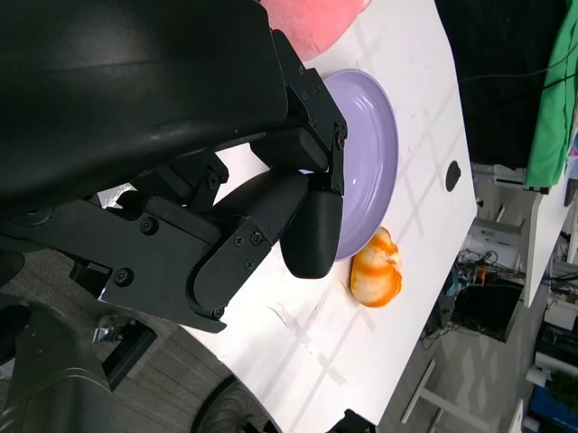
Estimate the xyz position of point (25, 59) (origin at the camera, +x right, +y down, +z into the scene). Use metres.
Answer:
(-0.039, -0.023, 0.051)

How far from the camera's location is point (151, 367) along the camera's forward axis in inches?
44.04

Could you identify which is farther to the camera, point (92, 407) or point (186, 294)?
point (92, 407)

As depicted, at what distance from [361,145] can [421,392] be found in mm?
3090

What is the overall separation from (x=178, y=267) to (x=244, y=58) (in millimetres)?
53

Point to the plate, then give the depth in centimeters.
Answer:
[366, 162], 44.1 centimeters

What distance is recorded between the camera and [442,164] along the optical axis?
0.639 metres

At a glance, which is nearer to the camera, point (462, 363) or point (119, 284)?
point (119, 284)

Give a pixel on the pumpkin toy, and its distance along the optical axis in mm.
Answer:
(377, 275), 462 mm

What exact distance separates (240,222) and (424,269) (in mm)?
640

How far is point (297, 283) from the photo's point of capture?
40.4 centimetres

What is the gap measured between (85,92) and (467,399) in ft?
15.870

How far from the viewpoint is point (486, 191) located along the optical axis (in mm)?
2847

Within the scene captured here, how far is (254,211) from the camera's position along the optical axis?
110 mm

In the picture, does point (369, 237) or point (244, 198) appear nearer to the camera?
point (244, 198)

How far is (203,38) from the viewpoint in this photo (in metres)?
0.072

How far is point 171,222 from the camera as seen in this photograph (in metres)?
0.088

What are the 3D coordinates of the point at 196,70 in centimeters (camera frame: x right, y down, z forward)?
(-1.9, -2.9, 7.0)

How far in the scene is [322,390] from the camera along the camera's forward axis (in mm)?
495
